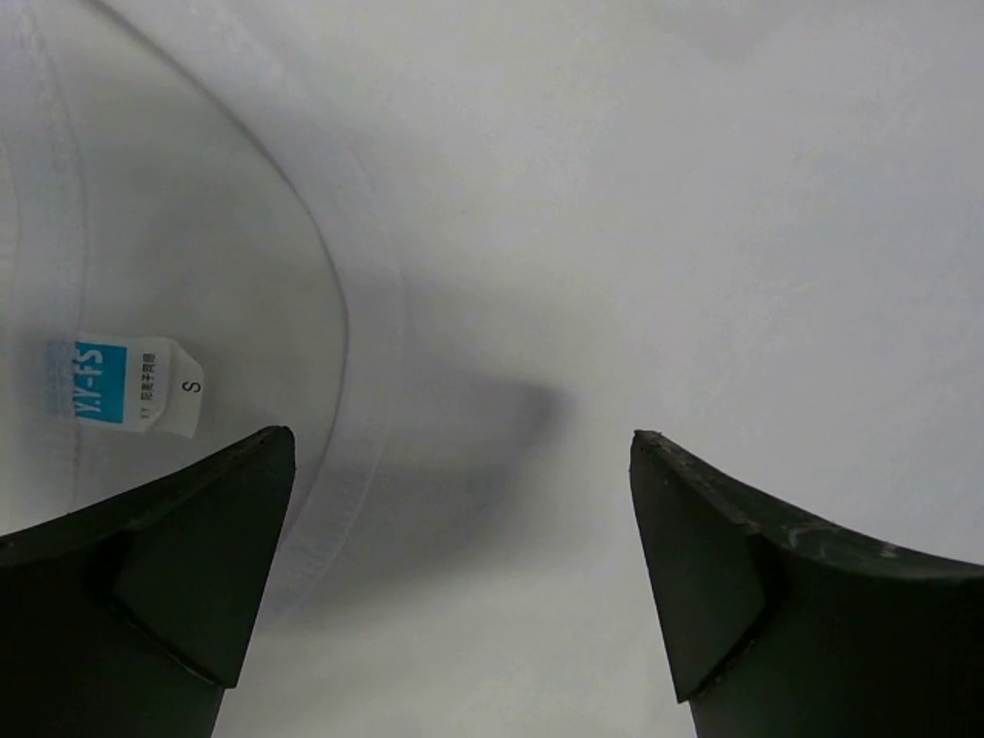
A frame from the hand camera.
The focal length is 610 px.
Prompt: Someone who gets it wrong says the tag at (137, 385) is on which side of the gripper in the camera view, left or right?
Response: right

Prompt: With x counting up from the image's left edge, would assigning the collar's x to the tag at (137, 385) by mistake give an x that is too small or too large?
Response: too large

